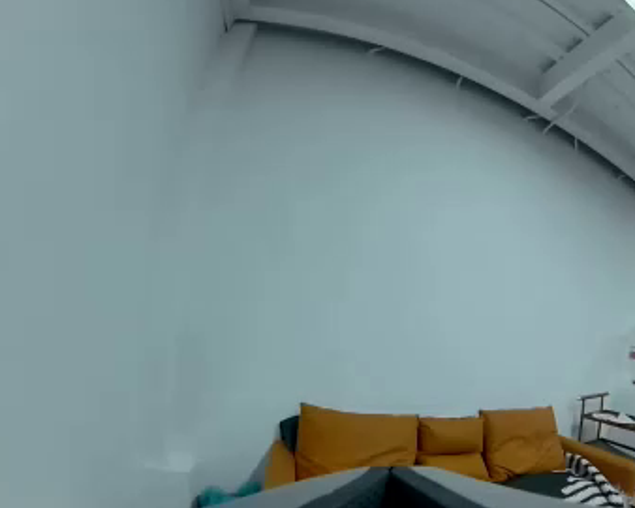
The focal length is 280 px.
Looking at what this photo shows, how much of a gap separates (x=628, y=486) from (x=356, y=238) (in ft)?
6.019

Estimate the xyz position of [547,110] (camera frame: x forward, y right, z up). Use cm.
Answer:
(155.6, 148.6, 111.2)

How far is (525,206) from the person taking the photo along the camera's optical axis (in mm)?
1540

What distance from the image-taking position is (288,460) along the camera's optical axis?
0.912 metres

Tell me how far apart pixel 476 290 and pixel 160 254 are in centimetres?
154.8

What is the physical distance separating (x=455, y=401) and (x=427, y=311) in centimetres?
50.3

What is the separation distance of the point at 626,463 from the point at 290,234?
2009 millimetres

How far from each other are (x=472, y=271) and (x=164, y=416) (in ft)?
5.468

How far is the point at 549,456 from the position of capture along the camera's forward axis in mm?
900

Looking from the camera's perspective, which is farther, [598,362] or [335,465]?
[598,362]

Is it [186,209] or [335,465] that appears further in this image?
[186,209]

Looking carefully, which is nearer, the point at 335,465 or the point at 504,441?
the point at 335,465

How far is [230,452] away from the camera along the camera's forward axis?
1070 mm

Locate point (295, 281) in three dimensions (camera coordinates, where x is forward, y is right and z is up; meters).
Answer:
(1.290, -0.098, -0.119)

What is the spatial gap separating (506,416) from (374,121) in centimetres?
174.8

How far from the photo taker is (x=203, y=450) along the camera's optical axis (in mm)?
1064

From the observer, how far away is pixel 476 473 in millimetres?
883

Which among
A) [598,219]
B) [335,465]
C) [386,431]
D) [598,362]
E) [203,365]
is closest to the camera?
[335,465]

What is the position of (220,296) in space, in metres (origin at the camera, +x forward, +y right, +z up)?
(1.246, -0.424, -0.171)

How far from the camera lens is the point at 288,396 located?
1158 millimetres

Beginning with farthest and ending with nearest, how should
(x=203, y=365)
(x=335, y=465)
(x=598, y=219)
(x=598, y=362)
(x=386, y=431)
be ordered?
(x=598, y=219) → (x=598, y=362) → (x=203, y=365) → (x=386, y=431) → (x=335, y=465)

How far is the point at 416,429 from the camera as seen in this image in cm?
100.4

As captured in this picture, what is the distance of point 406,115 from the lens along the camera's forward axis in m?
1.592
